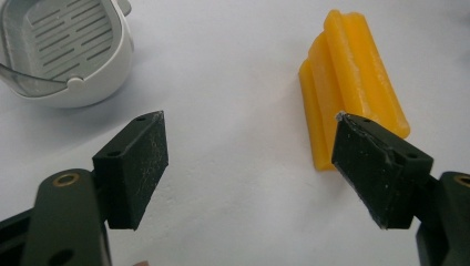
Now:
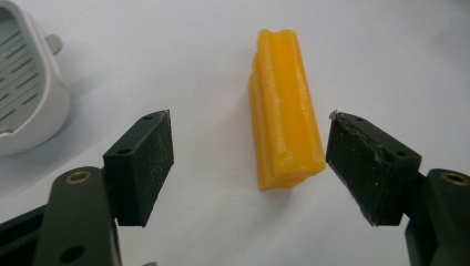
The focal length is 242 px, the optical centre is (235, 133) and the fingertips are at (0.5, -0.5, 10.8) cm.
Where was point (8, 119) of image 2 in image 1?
[74, 70]
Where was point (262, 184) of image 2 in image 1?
[317, 165]
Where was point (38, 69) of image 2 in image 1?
[111, 25]
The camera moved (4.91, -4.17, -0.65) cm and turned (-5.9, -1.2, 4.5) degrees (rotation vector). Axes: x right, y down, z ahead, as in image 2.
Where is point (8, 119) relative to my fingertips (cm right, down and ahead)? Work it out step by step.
In image 1: (74, 70)
Lens distortion: small
Corrected for the turn = (74, 70) rotated by (5.9, 1.2, -4.5) degrees = (71, 57)
Shift in x = 71 - 8 = 63 px
Pixels from centre = 71 - 235 = -164 px
Depth = (focal length · move right - pixels from centre · move ahead) / shift = (242 · 4.91 - (-164) · (-0.65)) / 63 = (1188.22 - 106.6) / 63 = 1081.62 / 63 = 17.2 cm
Right of the camera ≈ -16.3 cm
Down from the camera ≈ -1.0 cm
From the fingertips = (right, down, depth) - fingertips = (-16.3, -1.0, 17.2) - (0.5, -0.5, 10.8) = (-16.8, -0.5, 6.4) cm
Between the fingers? no
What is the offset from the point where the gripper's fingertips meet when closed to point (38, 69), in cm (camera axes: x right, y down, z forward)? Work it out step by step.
In image 1: (111, 25)
Lens distortion: small
Corrected for the turn = (111, 25) rotated by (5.9, 1.2, -4.5) degrees = (102, 6)
Shift in x = 102 - 38 = 64 px
Pixels from centre = 102 - 235 = -133 px
Depth = (focal length · move right - pixels from centre · move ahead) / shift = (242 · 4.91 - (-133) · (-0.65)) / 64 = (1188.22 - 86.45) / 64 = 1101.77 / 64 = 17.2 cm
Right of the camera ≈ -14.2 cm
Down from the camera ≈ -4.6 cm
From the fingertips = (right, down, depth) - fingertips = (-14.2, -4.6, 17.2) - (0.5, -0.5, 10.8) = (-14.7, -4.1, 6.4) cm
Between the fingers? no
